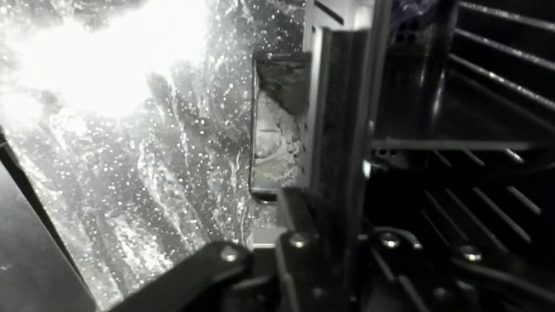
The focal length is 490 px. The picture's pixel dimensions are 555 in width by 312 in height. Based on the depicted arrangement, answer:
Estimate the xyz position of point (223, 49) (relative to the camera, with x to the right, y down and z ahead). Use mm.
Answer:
(-31, -60, 272)

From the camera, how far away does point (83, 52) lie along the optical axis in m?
0.263

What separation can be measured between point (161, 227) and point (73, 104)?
3.77 inches

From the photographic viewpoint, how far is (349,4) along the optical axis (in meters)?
0.134

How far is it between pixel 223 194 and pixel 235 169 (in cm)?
1.9

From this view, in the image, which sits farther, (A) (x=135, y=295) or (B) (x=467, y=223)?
(B) (x=467, y=223)

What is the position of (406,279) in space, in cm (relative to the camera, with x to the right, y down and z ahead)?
(2.7, 2.6, 10.5)

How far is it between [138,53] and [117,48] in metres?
0.012

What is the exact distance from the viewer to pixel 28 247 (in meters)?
0.407

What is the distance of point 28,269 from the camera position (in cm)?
41.6

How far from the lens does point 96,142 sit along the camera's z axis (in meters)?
0.284

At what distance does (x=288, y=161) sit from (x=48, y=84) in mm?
145

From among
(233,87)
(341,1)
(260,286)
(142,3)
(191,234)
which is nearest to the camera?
(260,286)

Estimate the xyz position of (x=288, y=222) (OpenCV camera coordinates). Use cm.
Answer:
(0.3, 2.0, 14.7)

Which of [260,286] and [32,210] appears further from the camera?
[32,210]

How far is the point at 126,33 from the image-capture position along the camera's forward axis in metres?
0.262

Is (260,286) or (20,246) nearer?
(260,286)

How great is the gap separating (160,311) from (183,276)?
0.013 meters

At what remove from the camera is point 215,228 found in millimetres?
315

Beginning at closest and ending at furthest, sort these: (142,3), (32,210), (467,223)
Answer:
(467,223)
(142,3)
(32,210)

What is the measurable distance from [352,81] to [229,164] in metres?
0.183

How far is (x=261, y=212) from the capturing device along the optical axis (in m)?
0.315

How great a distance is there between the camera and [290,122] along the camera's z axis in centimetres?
23.4
